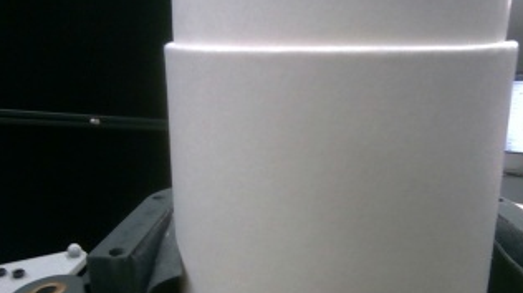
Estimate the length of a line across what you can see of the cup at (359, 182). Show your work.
Physical span ≈ 5.8 cm
Edges: (172, 182), (500, 182)
Span in pixels = 500 - 172 = 328 px
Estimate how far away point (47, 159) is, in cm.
100.5
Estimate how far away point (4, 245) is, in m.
0.957
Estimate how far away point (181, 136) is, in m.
0.062
